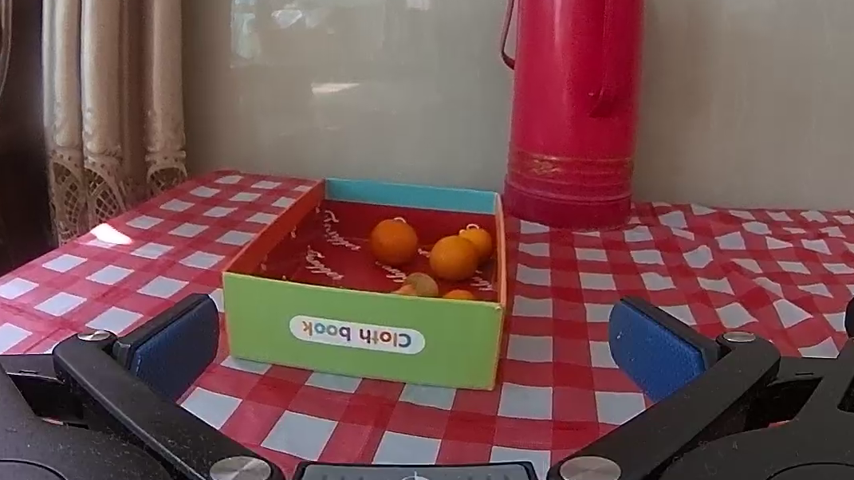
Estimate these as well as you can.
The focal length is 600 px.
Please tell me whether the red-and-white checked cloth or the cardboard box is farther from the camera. red-and-white checked cloth
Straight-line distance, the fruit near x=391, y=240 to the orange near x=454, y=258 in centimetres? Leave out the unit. 5.8
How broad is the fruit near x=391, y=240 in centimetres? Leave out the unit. 4.1
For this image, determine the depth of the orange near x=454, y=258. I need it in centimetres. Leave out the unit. 47.7
